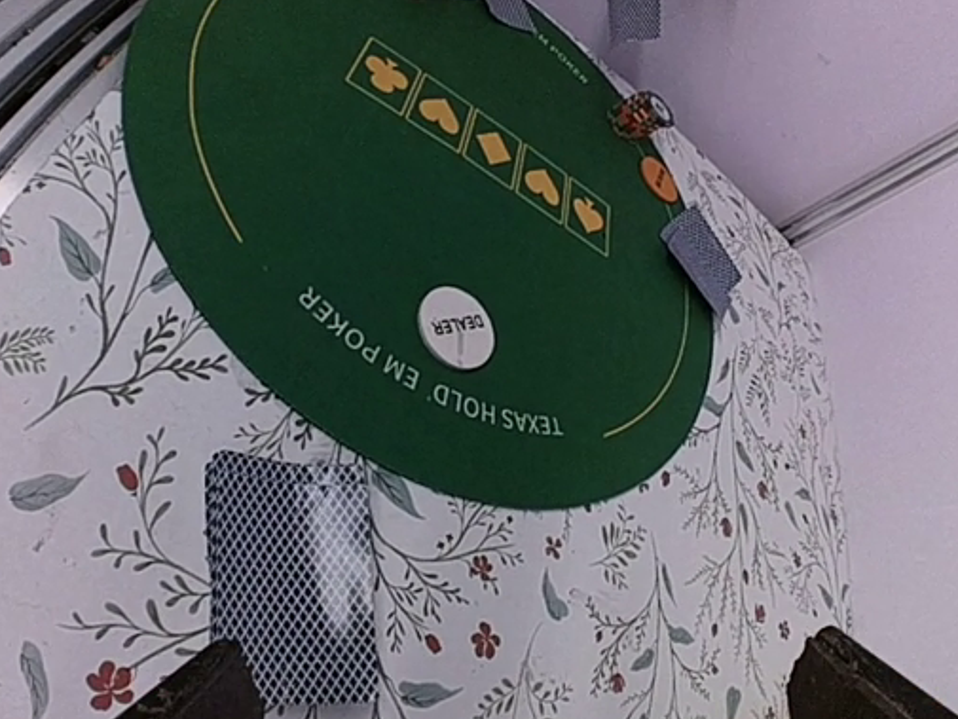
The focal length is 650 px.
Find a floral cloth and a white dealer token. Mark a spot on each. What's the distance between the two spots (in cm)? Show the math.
Floral cloth: at (596, 655), depth: about 32.2 cm
White dealer token: at (458, 329), depth: about 34.2 cm
Gap in the image plane: about 19.1 cm
Depth gap = 34.2 - 32.2 = 2.0 cm
Distance = sqrt(gap in the image plane^2 + depth gap^2) = sqrt(19.1^2 + 2.0^2) = 19.2 cm
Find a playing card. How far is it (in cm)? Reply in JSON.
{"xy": [289, 524], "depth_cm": 22.3}
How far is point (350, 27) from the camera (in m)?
0.384
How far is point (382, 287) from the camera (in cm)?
32.3
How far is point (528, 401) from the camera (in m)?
0.360
